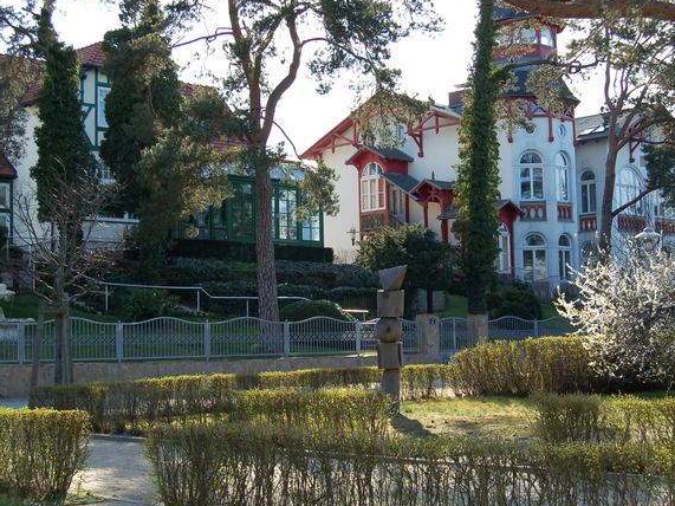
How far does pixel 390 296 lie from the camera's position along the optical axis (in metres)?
16.4

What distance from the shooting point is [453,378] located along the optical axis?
1987cm

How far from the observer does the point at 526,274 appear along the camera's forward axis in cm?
5100

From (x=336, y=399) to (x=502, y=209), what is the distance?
39.1 meters

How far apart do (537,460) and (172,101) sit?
2976 centimetres

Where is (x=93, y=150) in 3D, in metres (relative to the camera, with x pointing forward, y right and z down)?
(39.68, -10.11, -4.25)

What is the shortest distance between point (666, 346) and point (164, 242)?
20.9 m

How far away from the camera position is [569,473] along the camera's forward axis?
6.09 metres

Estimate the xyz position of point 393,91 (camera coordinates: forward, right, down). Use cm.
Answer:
(2701, 158, -460)

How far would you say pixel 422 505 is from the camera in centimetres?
672

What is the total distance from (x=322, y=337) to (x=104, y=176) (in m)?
15.4

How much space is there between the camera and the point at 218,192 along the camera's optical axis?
2790 centimetres

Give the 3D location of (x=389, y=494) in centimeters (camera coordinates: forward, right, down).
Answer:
(689, 38, 175)

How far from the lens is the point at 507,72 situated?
1497 inches

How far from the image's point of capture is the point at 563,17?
43.6 ft

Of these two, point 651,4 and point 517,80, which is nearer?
point 651,4

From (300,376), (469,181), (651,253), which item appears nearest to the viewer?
(300,376)

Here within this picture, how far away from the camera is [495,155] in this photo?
40.7 m

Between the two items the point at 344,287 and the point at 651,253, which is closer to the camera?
the point at 651,253

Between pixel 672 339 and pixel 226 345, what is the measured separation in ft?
36.9

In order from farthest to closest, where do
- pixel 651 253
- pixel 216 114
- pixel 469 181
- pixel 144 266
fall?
pixel 469 181 → pixel 144 266 → pixel 216 114 → pixel 651 253

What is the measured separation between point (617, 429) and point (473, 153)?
30136 millimetres

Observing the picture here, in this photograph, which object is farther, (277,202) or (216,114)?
(277,202)
